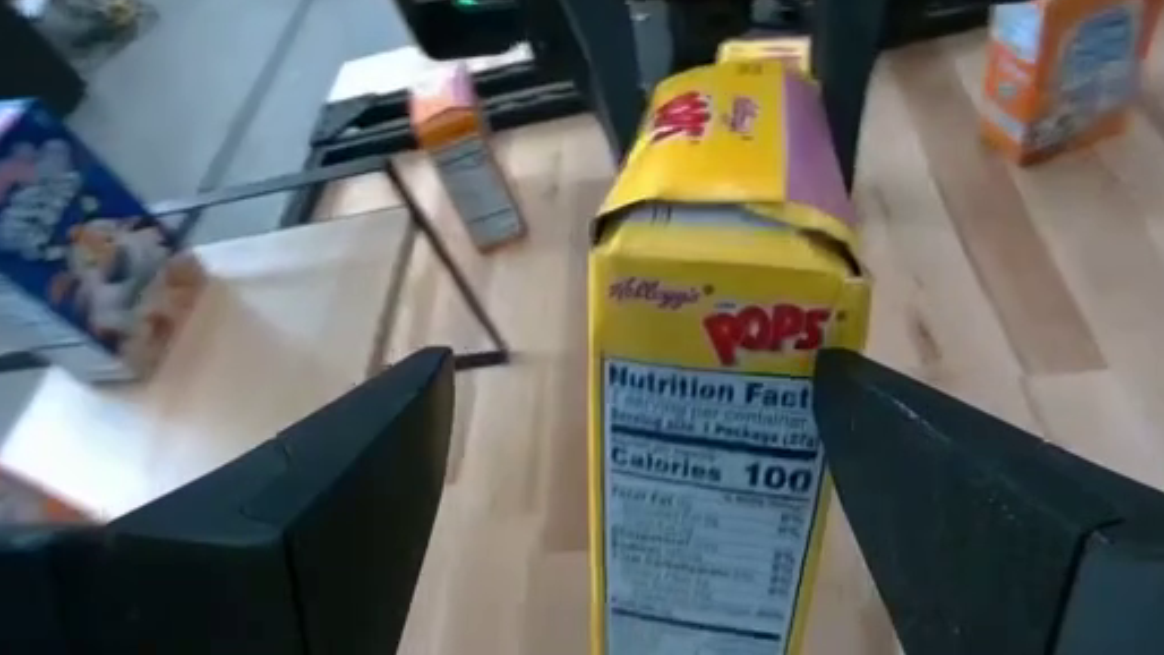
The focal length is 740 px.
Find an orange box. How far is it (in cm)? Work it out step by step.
Location: (1074, 35)
Edge pixels: (993, 20), (1140, 63)
Size in pixels = √((1140 − 993)² + (63 − 20)²) = 153 px
Real size ≈ 9.2 cm
Distance = focal length × real size / size in pixels = 740 × 9.2 / 153 = 44.5 cm
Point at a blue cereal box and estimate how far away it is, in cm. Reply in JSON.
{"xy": [1, 207], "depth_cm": 29.5}
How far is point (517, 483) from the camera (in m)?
0.43
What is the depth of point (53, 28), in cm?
368.3
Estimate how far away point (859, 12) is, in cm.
15.9
